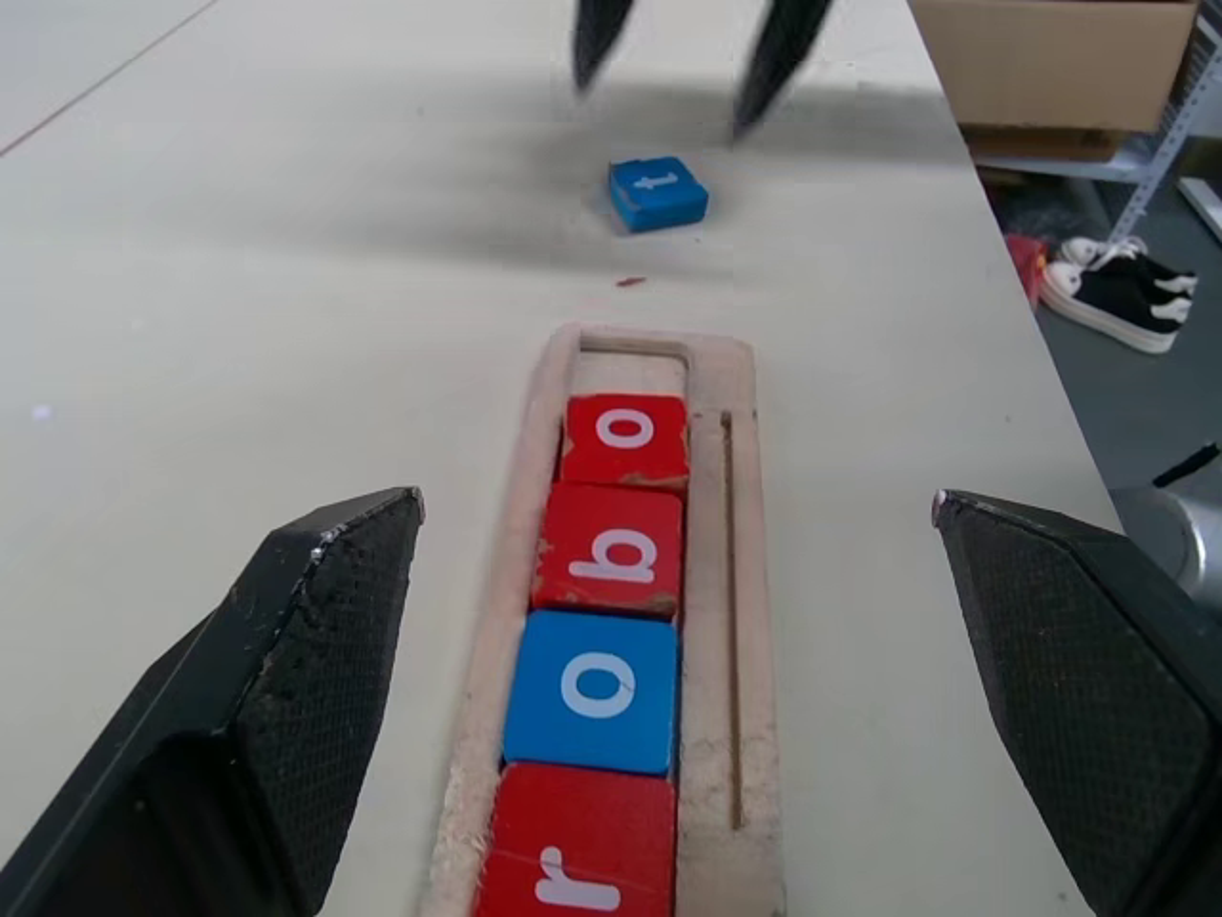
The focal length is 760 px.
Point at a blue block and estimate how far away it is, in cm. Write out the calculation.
Position in the image: (592, 702)
Endpoints: (515, 684), (674, 699)
Size in the image = sqrt((674 - 515)^2 + (699 - 684)^2) = 160 px
Actual size ≈ 3.1 cm
Depth = focal length * actual size / size in the image = 760 * 3.1 / 160 = 14.7 cm
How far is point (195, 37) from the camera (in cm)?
36.7
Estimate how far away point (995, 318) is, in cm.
24.7
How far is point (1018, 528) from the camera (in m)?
0.08
